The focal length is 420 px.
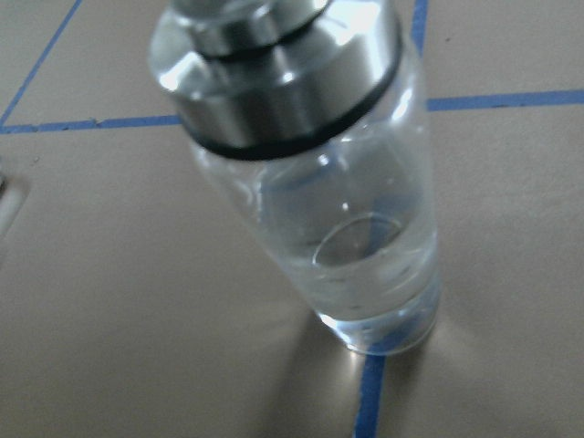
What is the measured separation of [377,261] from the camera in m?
0.132

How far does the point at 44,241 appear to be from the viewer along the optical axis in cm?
31.2

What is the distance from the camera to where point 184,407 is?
8.64 inches

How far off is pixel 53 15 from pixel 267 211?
53.6 cm

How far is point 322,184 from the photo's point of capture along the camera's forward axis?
0.340 ft

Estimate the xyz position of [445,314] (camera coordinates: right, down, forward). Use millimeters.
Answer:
(74, 47, 204)

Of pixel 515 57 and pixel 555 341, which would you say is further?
pixel 515 57

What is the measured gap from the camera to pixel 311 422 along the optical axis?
0.198 metres

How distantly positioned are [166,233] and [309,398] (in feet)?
0.470

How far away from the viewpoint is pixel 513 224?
0.705ft

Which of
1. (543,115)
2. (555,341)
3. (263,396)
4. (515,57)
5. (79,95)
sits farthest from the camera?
(79,95)

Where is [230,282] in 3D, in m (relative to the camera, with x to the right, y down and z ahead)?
(-0.037, 0.038, 0.248)

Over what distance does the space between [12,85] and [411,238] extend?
481 mm

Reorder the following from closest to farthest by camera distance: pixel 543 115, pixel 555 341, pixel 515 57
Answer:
pixel 555 341, pixel 543 115, pixel 515 57

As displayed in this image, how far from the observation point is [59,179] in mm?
343

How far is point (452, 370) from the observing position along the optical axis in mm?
191

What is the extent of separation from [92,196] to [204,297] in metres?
0.139

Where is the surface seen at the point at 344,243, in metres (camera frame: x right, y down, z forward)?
(0.015, 0.007, 0.122)

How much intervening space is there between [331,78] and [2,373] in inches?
11.59

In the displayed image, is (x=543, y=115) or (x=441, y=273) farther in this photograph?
(x=543, y=115)

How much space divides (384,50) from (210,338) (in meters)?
0.192

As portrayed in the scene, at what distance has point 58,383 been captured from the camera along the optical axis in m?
0.249

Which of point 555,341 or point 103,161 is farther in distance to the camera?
point 103,161
